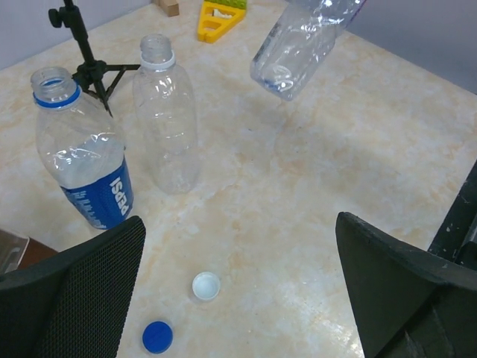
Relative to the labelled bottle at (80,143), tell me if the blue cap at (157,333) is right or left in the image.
right
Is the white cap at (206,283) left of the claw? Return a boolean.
True
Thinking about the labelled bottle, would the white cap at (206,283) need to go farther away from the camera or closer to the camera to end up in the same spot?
closer
